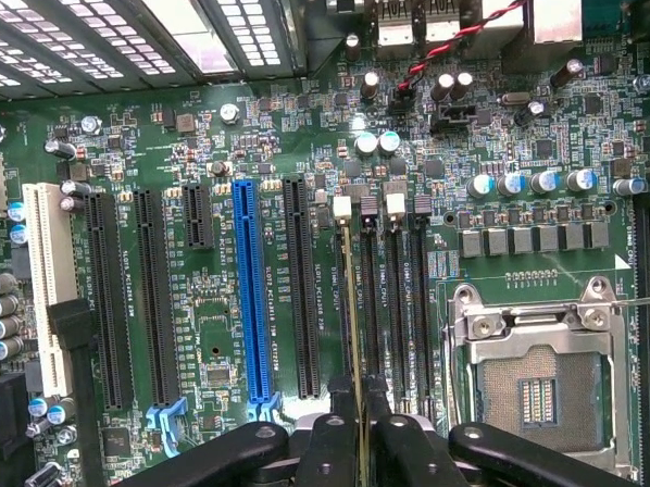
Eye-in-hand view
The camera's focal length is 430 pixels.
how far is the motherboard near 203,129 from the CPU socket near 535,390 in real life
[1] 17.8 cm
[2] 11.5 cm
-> [1]
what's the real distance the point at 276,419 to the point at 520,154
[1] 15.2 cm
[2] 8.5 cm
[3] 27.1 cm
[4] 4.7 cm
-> [1]
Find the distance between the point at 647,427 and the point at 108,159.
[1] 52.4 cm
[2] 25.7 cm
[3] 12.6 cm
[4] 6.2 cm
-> [2]
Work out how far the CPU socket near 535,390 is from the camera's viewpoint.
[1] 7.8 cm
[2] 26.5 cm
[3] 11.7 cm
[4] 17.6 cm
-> [4]
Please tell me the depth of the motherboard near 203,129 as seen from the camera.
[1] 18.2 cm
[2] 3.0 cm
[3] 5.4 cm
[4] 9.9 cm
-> [1]
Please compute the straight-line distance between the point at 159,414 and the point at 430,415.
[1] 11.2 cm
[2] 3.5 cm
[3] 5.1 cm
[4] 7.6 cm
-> [1]
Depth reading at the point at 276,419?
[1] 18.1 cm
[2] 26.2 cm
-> [1]
